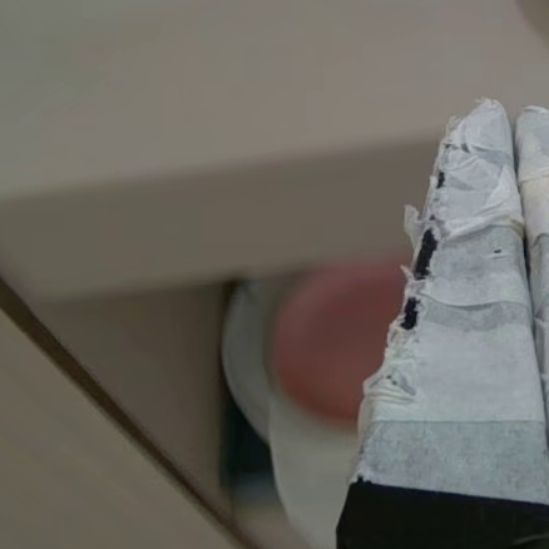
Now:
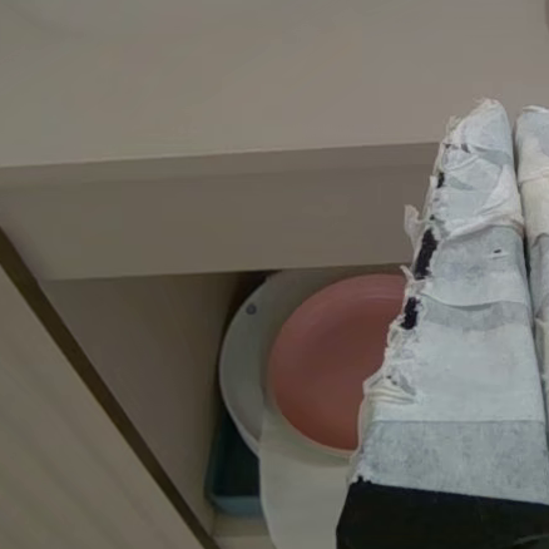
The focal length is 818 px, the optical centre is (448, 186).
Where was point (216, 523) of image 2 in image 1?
[232, 506]
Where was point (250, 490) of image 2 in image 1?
[264, 471]
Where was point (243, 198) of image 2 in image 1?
[224, 209]
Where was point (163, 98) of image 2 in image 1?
[132, 112]
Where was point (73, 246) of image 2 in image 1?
[58, 268]
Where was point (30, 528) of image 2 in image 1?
[52, 530]
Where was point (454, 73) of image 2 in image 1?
[427, 62]
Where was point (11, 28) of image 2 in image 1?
out of view
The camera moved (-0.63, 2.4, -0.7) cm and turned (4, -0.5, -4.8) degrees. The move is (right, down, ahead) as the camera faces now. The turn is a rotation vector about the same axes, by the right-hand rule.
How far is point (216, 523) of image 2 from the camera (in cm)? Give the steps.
In image 1: (232, 506)
Lens distortion: small
Without the rotation = (232, 506) rotated by (-4, 0.5, 4.8) degrees = (204, 553)
Parallax in y = 553 - 523 = 30 px
Pixels from centre = 553 - 186 = 367 px
Depth = (focal length * move down - pixels from centre * move ahead) / parallax = (818 * 2.4 - 367 * (-0.7)) / 30 = (1963.2 - (-256.9)) / 30 = 2220.1 / 30 = 74.0 cm
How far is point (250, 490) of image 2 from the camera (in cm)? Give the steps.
In image 1: (264, 471)
Lens distortion: small
Without the rotation = (264, 471) rotated by (-4, 0.5, 4.8) degrees = (240, 519)
Parallax in y = 519 - 490 = 29 px
Pixels from centre = 519 - 186 = 333 px
Depth = (focal length * move down - pixels from centre * move ahead) / parallax = (818 * 2.4 - 333 * (-0.7)) / 29 = (1963.2 - (-233.1)) / 29 = 2196.3 / 29 = 75.7 cm
